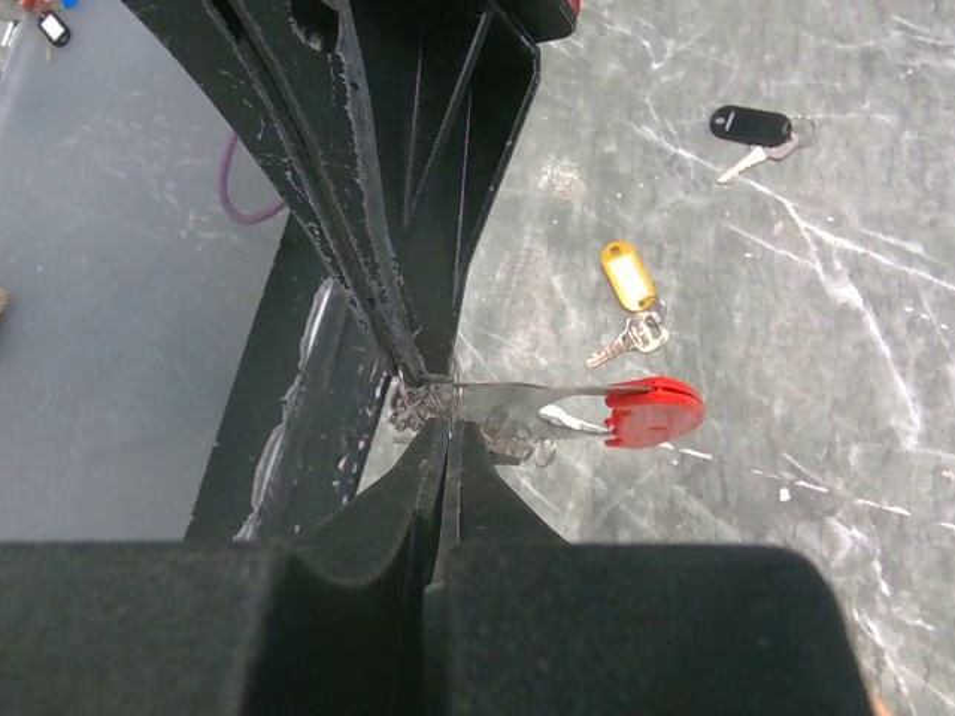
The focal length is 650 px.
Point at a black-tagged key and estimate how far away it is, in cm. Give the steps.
Pixel: (760, 127)
Edge pixels: (710, 120), (790, 133)
Apparent size = √((790 − 710)² + (133 − 120)²) = 81 px
Physical size ≈ 4.8 cm
Depth = focal length × physical size ÷ apparent size = 650 × 4.8 ÷ 81 = 38.5 cm
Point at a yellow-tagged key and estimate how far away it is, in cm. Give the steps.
Pixel: (620, 260)
Edge pixels: (612, 244), (644, 309)
Apparent size = √((644 − 612)² + (309 − 244)²) = 72 px
Physical size ≈ 4.8 cm
Depth = focal length × physical size ÷ apparent size = 650 × 4.8 ÷ 72 = 43.3 cm
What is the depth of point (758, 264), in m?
0.390
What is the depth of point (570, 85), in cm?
44.9
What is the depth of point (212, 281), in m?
0.504
